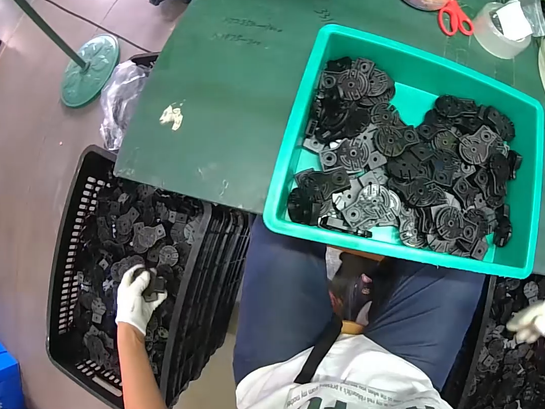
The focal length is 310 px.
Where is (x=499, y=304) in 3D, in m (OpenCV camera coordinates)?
(0.492, 0.233, 0.536)

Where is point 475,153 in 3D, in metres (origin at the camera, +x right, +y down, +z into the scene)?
(0.269, -0.073, 0.354)

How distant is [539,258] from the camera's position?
35.8cm

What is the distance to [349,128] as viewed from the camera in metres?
0.364

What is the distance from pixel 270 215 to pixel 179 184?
0.163 m

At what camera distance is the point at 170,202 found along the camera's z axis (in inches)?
25.67

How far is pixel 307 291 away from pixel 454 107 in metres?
0.360

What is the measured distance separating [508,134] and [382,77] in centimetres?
21.4

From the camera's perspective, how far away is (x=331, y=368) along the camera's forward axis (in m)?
0.404

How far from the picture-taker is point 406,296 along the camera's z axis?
0.473m

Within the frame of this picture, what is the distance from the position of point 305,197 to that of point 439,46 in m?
0.335

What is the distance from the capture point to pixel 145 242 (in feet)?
2.008

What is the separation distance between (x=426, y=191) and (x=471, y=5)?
412 mm

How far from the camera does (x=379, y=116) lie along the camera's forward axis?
38.4 centimetres

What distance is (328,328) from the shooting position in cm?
49.2

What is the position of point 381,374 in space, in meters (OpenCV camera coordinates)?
(0.141, 0.245, 0.381)

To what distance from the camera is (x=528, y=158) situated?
0.318 meters

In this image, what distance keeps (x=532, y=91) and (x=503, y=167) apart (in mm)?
203
